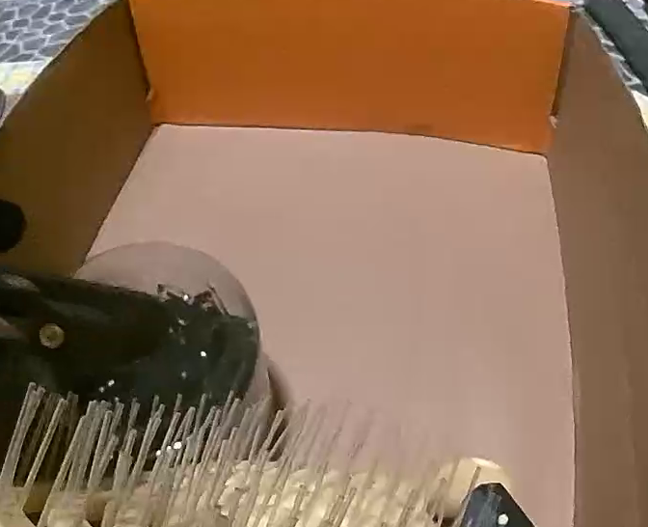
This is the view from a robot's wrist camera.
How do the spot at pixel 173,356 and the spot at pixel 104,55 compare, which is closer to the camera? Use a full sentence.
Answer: The spot at pixel 173,356 and the spot at pixel 104,55 differ in depth, and the closer of them is the spot at pixel 173,356.
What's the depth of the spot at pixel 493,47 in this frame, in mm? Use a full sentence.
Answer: The spot at pixel 493,47 appears at a camera distance of 282 millimetres.
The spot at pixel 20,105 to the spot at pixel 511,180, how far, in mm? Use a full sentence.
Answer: Measured in 3D, the distance from the spot at pixel 20,105 to the spot at pixel 511,180 is 243 millimetres.
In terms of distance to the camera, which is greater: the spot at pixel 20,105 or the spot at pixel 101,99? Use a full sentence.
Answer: In terms of distance to the camera, between the spot at pixel 20,105 and the spot at pixel 101,99 the larger belongs to the spot at pixel 101,99.
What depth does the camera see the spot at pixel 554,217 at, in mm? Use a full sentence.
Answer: The z-distance from the camera to the spot at pixel 554,217 is 292 millimetres.
